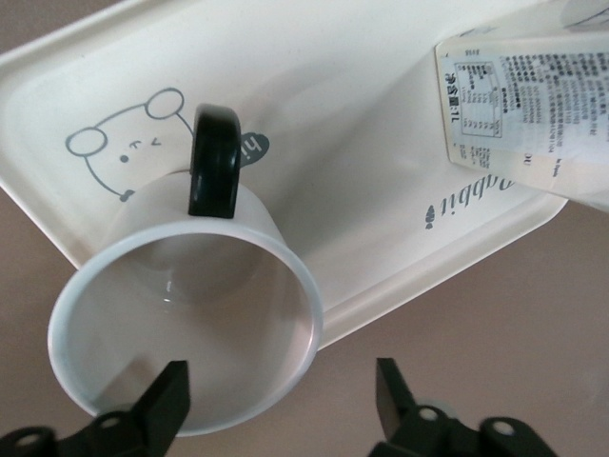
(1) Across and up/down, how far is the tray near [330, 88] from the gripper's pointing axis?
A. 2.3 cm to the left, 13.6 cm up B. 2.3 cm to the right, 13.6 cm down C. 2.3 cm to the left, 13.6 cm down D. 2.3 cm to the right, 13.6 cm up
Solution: D. 2.3 cm to the right, 13.6 cm up
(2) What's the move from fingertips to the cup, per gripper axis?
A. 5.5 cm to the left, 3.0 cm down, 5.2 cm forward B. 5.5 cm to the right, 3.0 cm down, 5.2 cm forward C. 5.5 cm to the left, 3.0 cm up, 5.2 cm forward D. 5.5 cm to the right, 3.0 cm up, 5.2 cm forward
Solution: C. 5.5 cm to the left, 3.0 cm up, 5.2 cm forward
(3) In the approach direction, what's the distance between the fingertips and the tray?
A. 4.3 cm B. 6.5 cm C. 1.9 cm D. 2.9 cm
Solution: A. 4.3 cm
